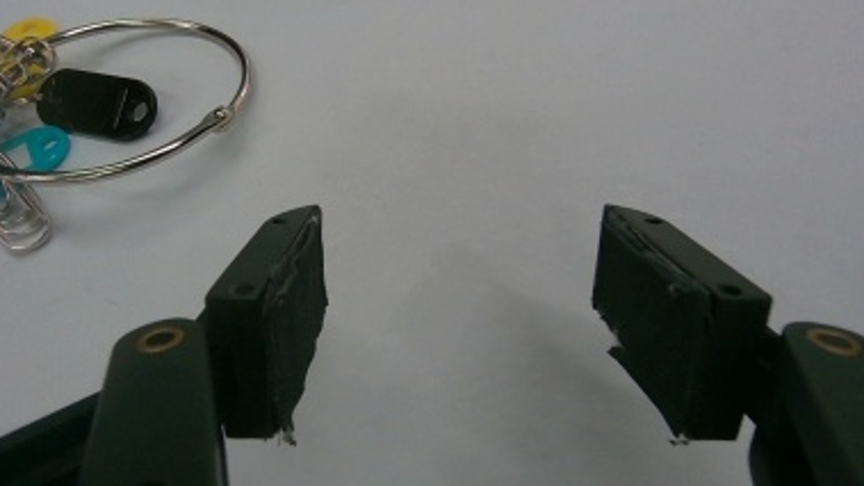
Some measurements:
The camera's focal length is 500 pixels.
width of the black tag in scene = 20 millimetres
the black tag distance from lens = 166 millimetres
